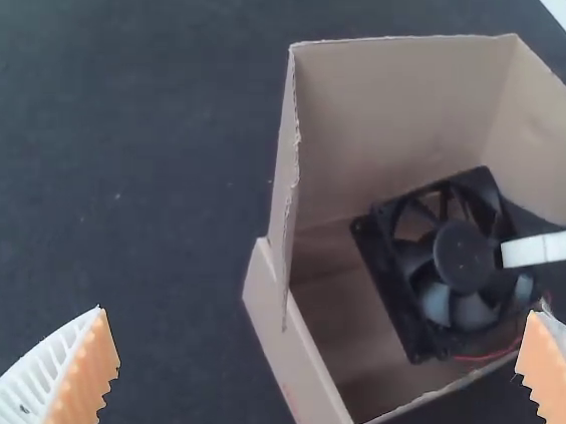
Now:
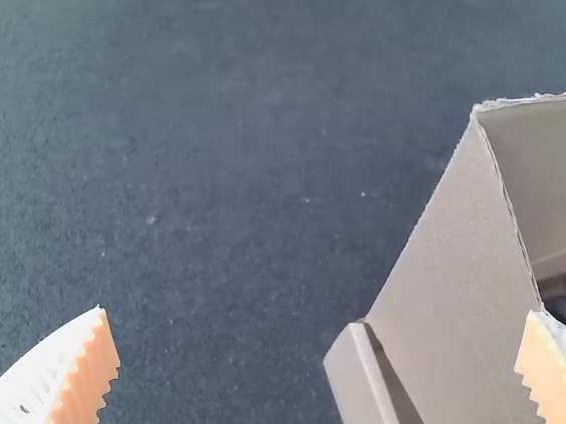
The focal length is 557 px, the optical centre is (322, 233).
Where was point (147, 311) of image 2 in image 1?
[113, 259]
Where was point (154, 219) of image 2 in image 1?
[119, 196]
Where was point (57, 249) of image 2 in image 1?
[46, 216]
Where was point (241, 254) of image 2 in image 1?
[182, 220]
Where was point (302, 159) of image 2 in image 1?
[226, 158]
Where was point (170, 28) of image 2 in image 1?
[128, 63]
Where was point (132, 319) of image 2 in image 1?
[103, 264]
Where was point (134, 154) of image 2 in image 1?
[104, 152]
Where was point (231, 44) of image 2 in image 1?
[174, 77]
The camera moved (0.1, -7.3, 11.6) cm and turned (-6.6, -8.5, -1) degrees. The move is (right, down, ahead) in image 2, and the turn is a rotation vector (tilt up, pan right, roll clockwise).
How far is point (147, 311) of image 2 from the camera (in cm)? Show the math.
In image 1: (113, 259)
Lens distortion: too large to triangulate
Depth by eye ~ 29.7 cm
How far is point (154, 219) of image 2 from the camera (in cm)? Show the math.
In image 1: (119, 196)
Lens distortion: too large to triangulate
Depth by eye ~ 32.0 cm
